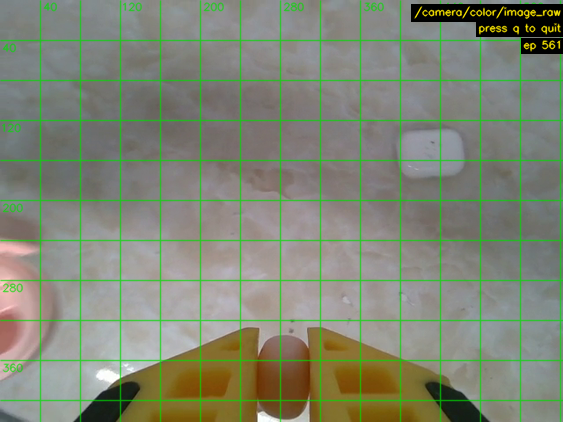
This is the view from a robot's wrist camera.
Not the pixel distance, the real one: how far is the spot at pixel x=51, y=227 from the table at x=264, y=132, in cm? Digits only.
22.6

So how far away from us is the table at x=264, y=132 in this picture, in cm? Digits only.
34.2

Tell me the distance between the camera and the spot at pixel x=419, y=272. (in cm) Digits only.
31.1

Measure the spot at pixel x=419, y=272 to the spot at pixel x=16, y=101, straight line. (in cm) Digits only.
44.0

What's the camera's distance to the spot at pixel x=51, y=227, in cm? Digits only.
33.2

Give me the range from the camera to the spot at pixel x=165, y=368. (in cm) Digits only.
6.9

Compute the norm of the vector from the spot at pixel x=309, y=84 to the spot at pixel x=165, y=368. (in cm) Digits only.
32.8

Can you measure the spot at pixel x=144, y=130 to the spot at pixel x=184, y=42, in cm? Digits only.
10.5

